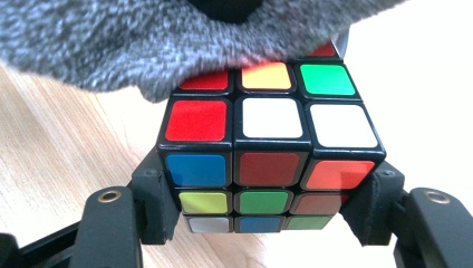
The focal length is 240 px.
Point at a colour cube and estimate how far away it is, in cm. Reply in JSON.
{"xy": [270, 147], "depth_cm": 6.2}
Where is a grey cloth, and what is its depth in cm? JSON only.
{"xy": [107, 45], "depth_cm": 7.1}
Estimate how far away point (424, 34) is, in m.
0.278
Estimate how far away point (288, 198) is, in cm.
7.8
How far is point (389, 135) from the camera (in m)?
0.194
